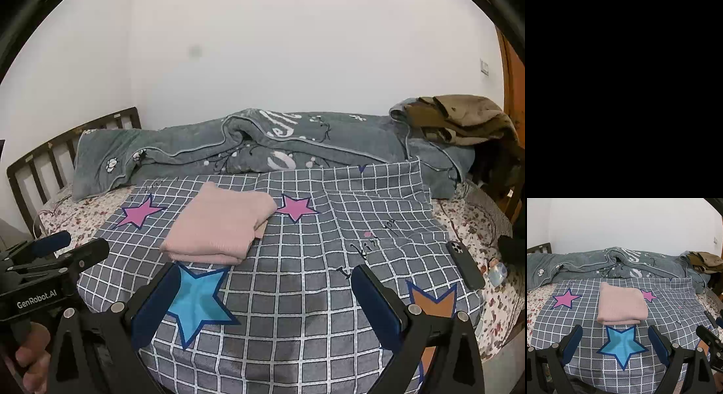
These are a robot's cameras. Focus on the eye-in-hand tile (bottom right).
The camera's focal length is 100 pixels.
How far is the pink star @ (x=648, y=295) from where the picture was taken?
Depth: 53.8 cm.
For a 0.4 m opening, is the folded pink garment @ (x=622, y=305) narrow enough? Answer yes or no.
yes
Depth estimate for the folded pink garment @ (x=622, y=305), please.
Approximately 36.4 cm.
